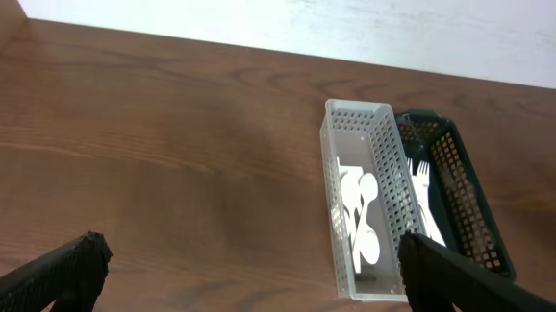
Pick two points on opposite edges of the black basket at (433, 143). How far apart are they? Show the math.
Physical size ~ 8.9 cm
Edge pixels: (430, 207), (480, 186)
Size in the image = sqrt((480 - 430)**2 + (207 - 186)**2) = 54 px
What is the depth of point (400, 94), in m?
0.732
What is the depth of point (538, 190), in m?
0.625
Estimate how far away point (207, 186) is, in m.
0.565
